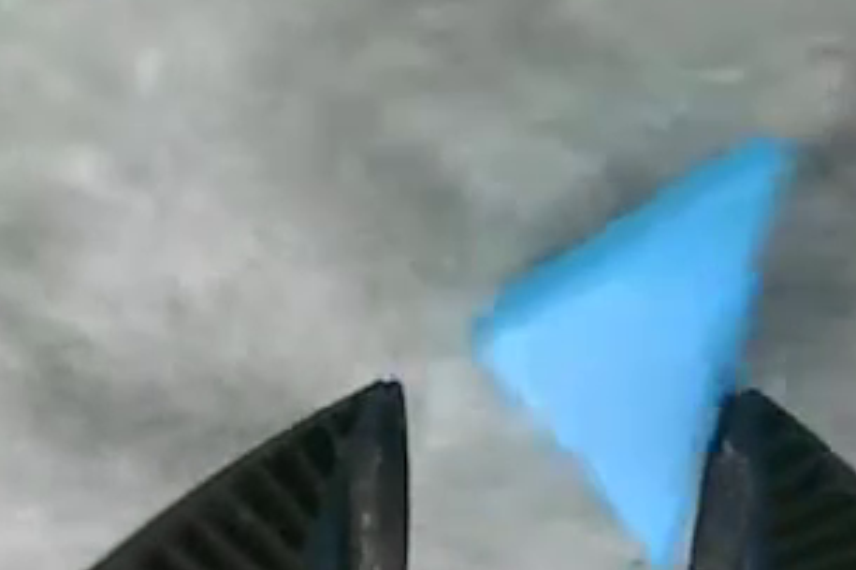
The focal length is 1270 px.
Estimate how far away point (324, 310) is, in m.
0.130
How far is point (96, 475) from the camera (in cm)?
13.9
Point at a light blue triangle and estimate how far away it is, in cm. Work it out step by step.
Pixel: (655, 307)
Edges: (475, 324), (739, 359)
Apparent size = √((739 - 475)² + (359 - 324)²) = 266 px
Actual size ≈ 2.5 cm
Distance from the camera = focal length · actual size / apparent size = 1270 · 2.5 / 266 = 11.9 cm
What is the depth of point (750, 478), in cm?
10.9
